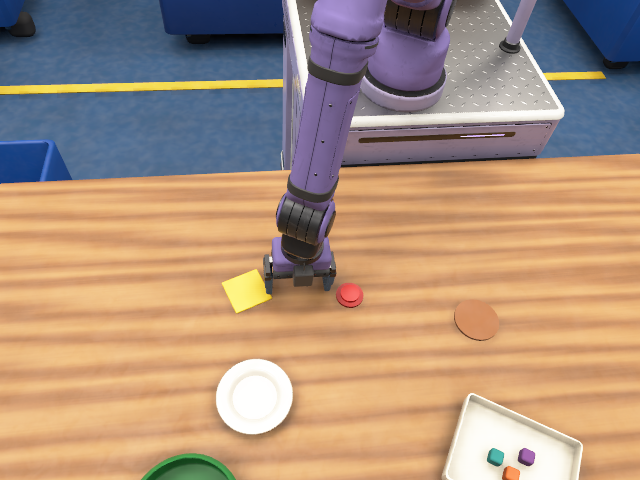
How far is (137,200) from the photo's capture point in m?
1.032

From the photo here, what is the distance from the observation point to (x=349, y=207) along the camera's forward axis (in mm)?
1057

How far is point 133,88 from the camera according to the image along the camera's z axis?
250.8 centimetres

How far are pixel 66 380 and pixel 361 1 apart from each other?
0.703 m

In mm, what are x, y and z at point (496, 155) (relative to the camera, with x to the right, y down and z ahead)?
(414, -198, 1205)

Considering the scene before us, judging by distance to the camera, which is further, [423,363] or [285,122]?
[285,122]

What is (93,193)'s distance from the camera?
40.74 inches

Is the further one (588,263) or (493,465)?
(588,263)

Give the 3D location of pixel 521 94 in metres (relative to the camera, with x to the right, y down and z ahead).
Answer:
(0.453, -0.327, 1.153)

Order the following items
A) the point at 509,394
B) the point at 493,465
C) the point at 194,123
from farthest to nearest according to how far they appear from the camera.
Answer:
the point at 194,123, the point at 509,394, the point at 493,465

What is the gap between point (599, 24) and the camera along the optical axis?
2753 millimetres

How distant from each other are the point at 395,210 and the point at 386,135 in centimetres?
17.0

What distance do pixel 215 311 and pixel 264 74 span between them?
201.1 centimetres

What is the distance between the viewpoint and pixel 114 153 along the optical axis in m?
2.258

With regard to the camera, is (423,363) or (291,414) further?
(423,363)

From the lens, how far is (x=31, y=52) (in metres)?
2.632

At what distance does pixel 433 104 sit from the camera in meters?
1.105

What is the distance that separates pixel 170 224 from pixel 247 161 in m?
1.319

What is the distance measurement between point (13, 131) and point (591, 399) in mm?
2443

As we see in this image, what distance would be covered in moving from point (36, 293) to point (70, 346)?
12.9 cm

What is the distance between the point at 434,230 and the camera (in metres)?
1.036

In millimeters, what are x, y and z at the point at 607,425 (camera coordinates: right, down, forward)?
(462, 298, 825)

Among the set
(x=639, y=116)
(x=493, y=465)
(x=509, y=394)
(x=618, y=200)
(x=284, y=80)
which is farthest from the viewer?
(x=639, y=116)
